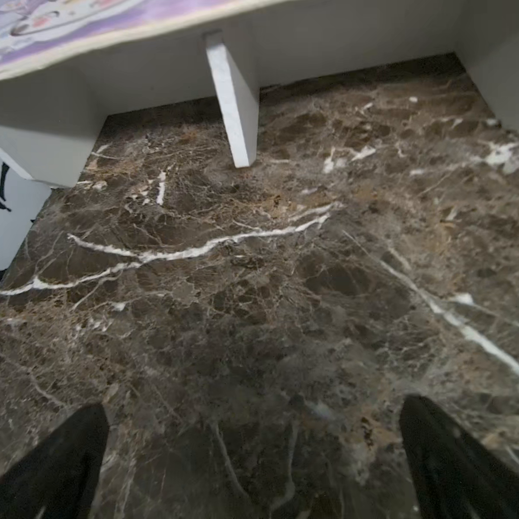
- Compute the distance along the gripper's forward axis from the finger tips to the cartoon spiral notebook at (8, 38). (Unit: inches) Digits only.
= 5.5
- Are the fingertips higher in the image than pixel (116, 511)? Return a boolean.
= True
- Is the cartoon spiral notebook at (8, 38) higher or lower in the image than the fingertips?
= Higher
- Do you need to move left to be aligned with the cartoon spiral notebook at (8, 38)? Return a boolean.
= True
